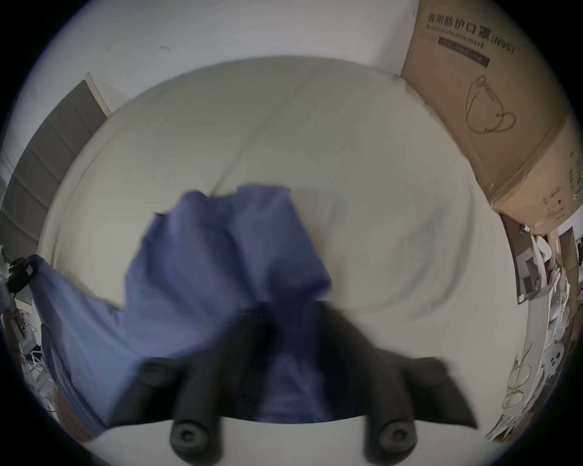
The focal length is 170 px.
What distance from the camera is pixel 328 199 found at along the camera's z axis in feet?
0.452

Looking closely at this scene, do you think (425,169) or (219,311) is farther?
(425,169)

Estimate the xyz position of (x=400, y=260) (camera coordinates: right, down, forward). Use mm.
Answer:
(86, 22, 118)

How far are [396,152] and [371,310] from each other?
0.176 metres

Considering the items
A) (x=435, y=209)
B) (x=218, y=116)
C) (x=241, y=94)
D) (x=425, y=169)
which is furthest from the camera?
(x=241, y=94)

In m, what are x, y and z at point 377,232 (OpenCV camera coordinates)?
(0.068, 0.000, 0.127)

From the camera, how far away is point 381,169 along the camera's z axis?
0.153 meters

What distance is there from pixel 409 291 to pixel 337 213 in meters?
0.085

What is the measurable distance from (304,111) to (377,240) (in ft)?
0.619

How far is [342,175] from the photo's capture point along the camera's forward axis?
0.148 m

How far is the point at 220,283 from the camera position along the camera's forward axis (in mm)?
108

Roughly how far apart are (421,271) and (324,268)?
85mm

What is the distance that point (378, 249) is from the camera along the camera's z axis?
122mm

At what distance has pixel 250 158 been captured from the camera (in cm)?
15.7

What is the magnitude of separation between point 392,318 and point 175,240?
0.179 metres

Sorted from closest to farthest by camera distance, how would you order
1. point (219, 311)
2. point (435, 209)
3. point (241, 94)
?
point (219, 311), point (435, 209), point (241, 94)

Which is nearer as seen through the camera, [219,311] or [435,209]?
[219,311]

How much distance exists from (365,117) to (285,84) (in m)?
0.165

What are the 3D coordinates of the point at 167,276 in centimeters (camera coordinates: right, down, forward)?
(-10.2, 3.6, 11.5)

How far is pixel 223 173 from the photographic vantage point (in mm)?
150

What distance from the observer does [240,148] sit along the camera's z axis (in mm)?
163

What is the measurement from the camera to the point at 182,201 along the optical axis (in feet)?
0.419

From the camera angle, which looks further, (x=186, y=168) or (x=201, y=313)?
(x=186, y=168)
